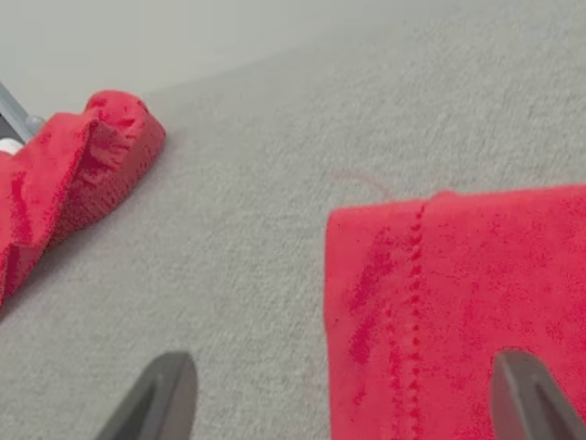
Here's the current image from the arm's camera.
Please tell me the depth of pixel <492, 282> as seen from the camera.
11.5 cm.
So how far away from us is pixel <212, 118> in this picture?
39.5 cm.
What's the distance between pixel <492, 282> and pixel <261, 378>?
10.0 cm.
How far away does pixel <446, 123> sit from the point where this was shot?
25.8 cm.
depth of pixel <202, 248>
27.7 cm.
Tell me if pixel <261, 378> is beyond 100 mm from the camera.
Yes.
